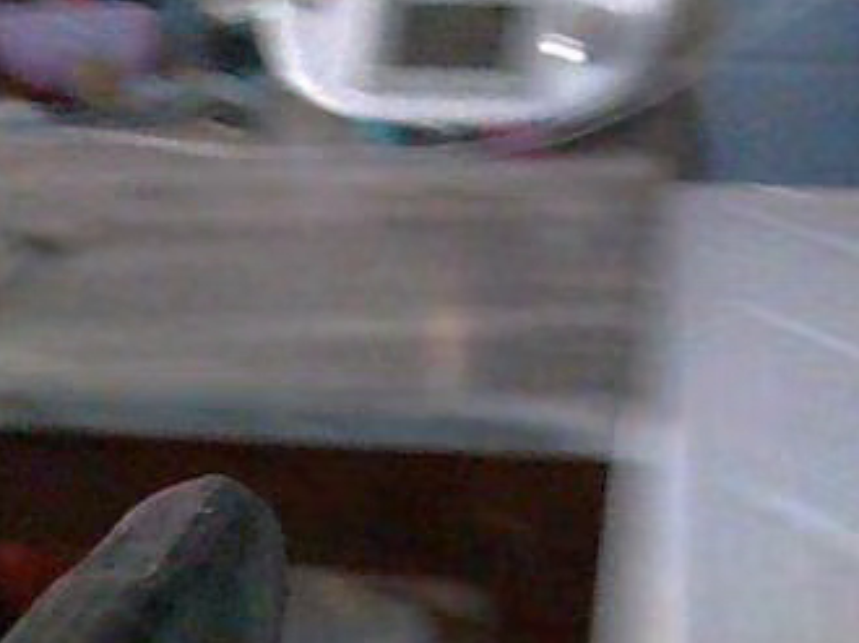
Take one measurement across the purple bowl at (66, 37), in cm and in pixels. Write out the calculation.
Actual span ≈ 7.3 cm
Edges: (66, 3), (66, 95)
Apparent span = 95 − 3 = 92 px
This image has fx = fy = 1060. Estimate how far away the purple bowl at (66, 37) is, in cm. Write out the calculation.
Distance from the camera = focal length × actual span ÷ apparent span = 1060 × 7.3 ÷ 92 = 84.1 cm
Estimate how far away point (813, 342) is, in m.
0.47
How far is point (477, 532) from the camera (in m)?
0.40
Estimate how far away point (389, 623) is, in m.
0.88
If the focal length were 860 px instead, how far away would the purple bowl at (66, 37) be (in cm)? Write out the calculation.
Distance from the camera = focal length × actual span ÷ apparent span = 860 × 7.3 ÷ 92 = 68.2 cm
